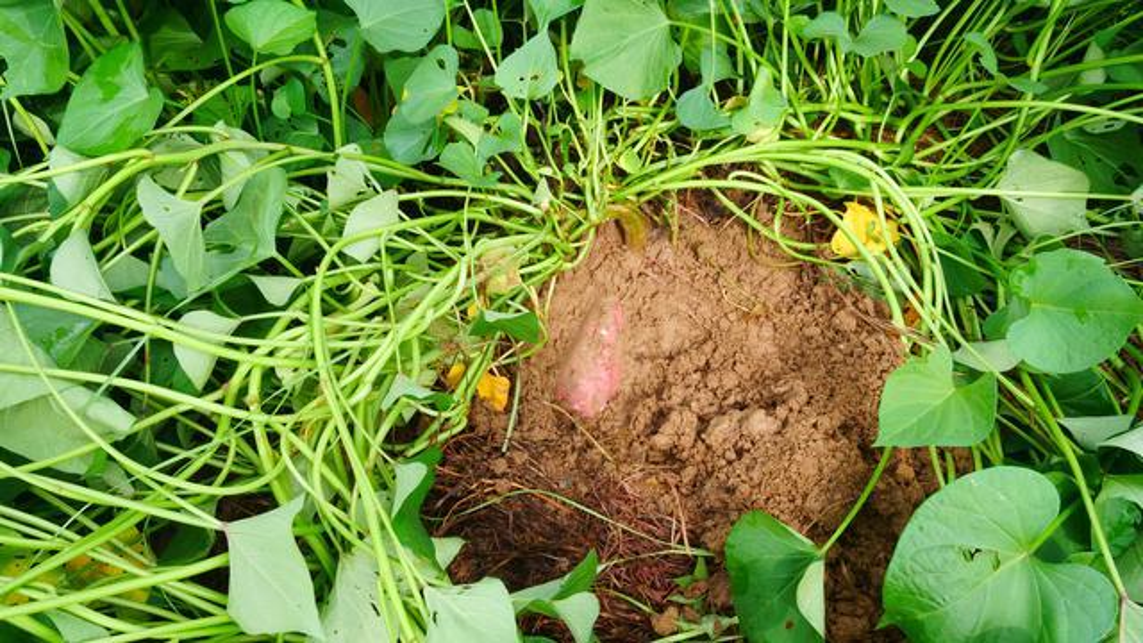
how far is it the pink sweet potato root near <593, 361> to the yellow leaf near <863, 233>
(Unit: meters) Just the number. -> 0.26
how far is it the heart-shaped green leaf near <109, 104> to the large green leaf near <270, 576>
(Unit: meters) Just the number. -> 0.42
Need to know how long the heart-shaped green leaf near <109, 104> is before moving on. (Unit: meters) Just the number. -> 0.10
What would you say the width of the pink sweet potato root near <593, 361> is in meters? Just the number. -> 0.05
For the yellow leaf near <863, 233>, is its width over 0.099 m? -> no
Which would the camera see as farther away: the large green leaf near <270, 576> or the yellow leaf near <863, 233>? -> yellow leaf
